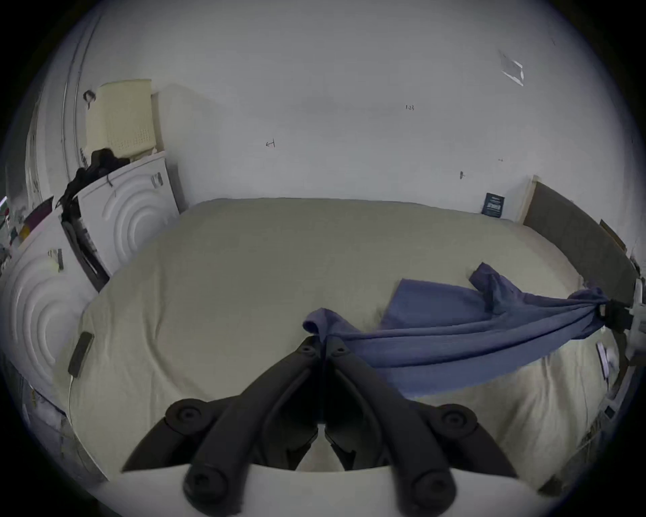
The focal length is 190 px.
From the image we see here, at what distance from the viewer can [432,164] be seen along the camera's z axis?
767 mm

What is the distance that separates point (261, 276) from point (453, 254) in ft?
1.796

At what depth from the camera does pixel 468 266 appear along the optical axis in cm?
45.1

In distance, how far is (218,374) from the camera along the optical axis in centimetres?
23.5

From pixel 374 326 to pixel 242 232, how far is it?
0.503 meters

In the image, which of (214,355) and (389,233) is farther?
(389,233)

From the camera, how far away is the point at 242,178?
892 millimetres

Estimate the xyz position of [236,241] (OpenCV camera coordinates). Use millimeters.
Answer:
(-270, -57, 553)

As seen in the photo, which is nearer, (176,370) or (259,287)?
(176,370)

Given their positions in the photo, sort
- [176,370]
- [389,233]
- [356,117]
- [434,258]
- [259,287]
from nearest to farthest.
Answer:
[176,370]
[259,287]
[434,258]
[389,233]
[356,117]

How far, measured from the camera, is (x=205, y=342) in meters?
0.278

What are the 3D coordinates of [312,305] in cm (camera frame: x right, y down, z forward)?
(-2.1, 8.7, 35.7)

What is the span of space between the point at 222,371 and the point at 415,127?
3.510ft

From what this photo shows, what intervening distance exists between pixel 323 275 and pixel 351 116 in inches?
28.59

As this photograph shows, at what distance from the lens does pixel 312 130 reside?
2.419ft

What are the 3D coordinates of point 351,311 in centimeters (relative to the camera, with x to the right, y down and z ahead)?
(5.2, 9.7, 34.4)

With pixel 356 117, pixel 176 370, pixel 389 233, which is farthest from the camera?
pixel 356 117

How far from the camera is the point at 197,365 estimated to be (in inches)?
9.49

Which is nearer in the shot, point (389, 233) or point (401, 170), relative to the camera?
point (389, 233)

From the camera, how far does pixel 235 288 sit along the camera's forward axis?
388 mm

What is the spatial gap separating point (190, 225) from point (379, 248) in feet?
2.410

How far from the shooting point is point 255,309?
1.135ft

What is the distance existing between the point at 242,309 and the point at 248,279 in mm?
87
